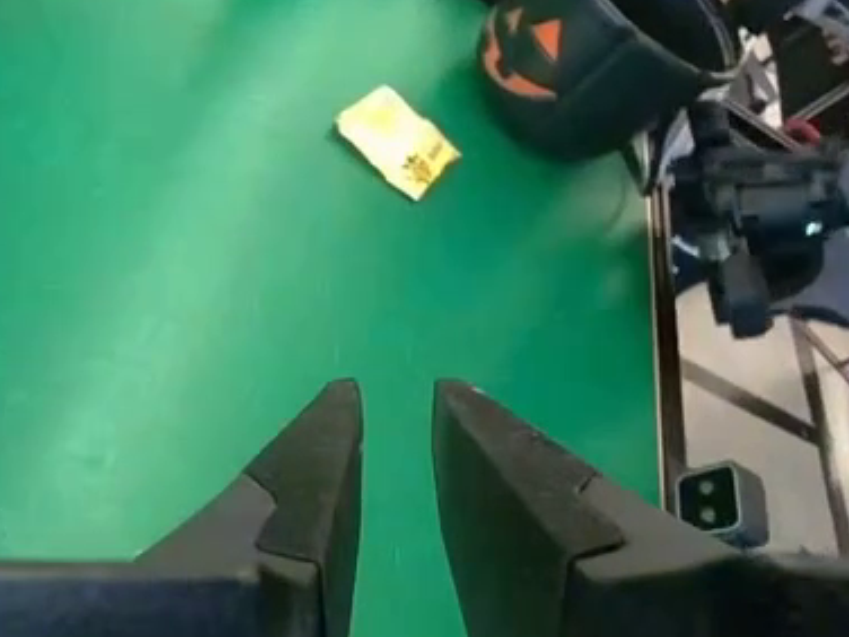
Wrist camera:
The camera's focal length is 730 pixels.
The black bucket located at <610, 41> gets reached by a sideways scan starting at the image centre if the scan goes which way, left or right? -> right
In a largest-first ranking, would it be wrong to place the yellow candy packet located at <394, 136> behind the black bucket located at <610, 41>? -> no
